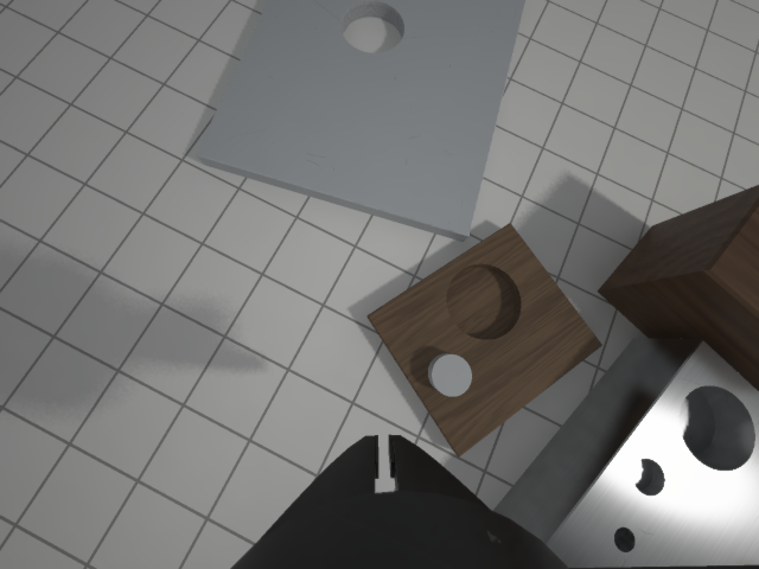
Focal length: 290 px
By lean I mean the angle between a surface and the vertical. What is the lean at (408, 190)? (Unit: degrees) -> 90
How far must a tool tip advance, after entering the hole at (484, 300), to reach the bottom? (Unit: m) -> 0.007
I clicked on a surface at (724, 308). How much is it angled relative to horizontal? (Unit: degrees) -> 90
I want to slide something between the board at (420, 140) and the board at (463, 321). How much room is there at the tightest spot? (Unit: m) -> 0.006
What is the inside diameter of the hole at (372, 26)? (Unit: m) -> 0.040
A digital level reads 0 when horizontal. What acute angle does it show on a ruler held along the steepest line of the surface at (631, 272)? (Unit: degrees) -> 90
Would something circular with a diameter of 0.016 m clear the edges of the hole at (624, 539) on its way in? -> nope
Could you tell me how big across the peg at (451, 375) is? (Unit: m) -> 0.019
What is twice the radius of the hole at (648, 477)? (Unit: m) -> 0.014
